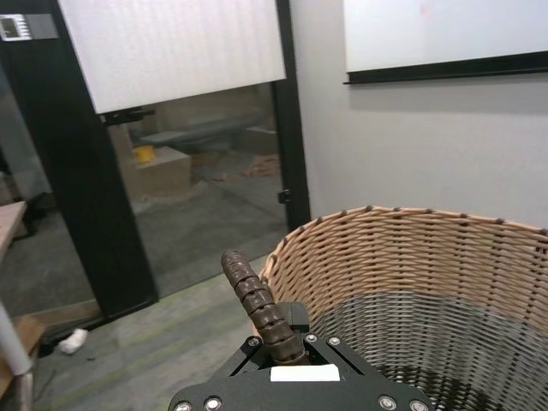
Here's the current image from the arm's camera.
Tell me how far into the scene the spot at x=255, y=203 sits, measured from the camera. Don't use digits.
two hundred four centimetres
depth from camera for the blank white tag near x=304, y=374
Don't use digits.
eleven centimetres
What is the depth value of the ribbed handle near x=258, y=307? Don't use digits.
thirteen centimetres
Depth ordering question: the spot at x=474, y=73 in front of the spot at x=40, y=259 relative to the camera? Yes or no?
yes
